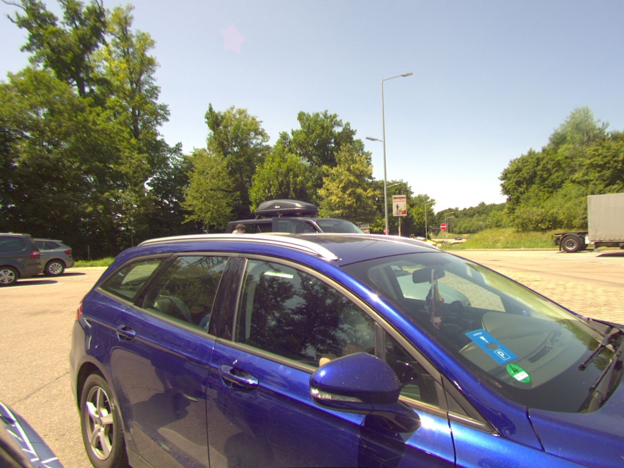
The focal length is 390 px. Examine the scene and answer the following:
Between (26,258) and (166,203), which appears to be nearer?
(26,258)

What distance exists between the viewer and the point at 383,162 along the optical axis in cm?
2704

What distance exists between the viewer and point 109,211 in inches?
1135

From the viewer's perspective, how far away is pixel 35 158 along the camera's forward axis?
2310 centimetres

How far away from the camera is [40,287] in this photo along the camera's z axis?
1289cm

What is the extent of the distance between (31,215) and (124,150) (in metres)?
8.63

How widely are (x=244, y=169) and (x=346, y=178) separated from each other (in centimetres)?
2860

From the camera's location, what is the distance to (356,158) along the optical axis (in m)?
25.1

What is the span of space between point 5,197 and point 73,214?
3.90 metres

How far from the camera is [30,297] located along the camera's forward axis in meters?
10.6

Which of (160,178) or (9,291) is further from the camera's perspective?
(160,178)

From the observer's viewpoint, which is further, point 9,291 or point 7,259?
point 7,259

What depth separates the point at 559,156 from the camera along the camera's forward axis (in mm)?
46338

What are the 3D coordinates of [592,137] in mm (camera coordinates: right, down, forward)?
(30185, -10153, 40733)

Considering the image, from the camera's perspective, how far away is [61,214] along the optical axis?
92.4 feet

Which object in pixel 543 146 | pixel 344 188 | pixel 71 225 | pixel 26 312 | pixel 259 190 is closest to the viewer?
pixel 26 312

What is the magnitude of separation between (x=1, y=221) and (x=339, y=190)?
19.2 meters

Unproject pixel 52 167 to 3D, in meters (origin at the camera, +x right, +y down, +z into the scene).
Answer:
(-16.33, -4.07, 25.14)

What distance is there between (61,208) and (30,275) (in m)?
18.3

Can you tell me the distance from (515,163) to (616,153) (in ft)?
39.8

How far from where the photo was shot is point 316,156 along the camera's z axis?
249ft

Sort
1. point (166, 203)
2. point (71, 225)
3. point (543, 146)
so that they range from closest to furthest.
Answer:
point (71, 225) → point (166, 203) → point (543, 146)

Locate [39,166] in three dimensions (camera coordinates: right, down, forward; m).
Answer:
(-17.83, -4.29, 26.17)
